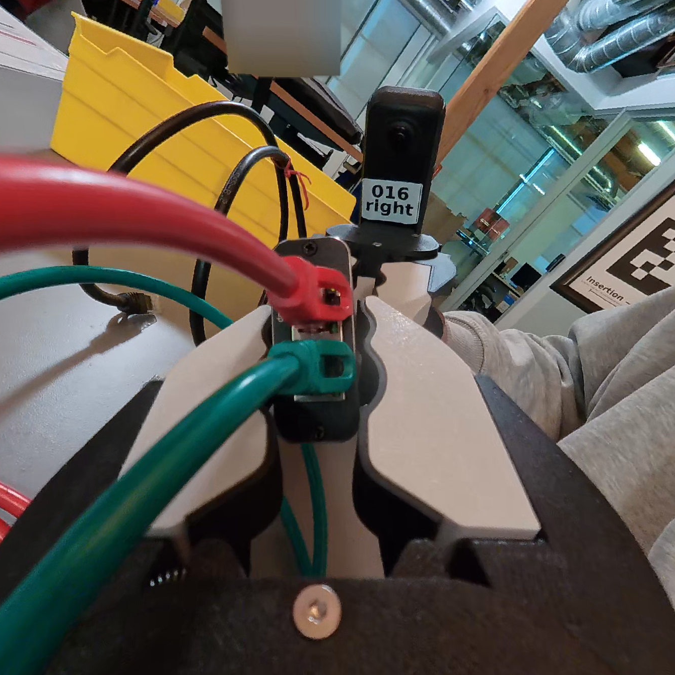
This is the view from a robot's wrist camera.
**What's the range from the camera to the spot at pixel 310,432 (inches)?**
Approx. 4.0 in

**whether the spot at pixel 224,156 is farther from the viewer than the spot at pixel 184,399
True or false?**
True

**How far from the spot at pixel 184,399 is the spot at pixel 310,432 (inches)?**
Approx. 1.3 in

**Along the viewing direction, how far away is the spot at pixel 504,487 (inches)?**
Approx. 2.8 in

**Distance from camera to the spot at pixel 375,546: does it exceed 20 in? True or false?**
False

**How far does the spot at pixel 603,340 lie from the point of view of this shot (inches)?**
Approx. 15.6 in

